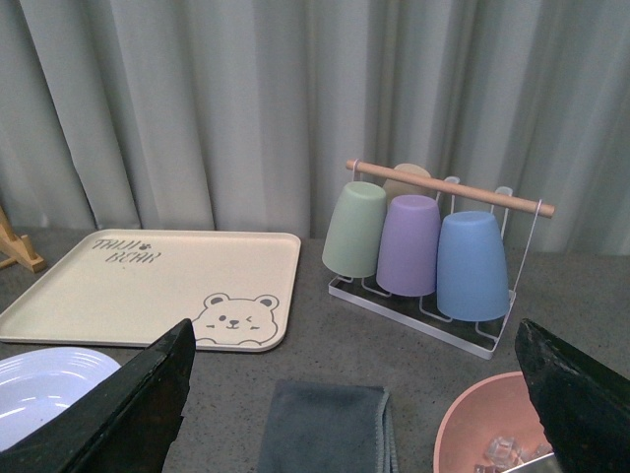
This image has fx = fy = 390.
The cup rack at pixel (471, 191) is positioned to the gripper's right.
The straight-line distance between the gripper tips and the pink bowl at pixel (482, 425) is 27.8 cm.
Along the gripper's pointing direction, the cup rack at pixel (471, 191) lies ahead of the fingertips by 34.1 cm.
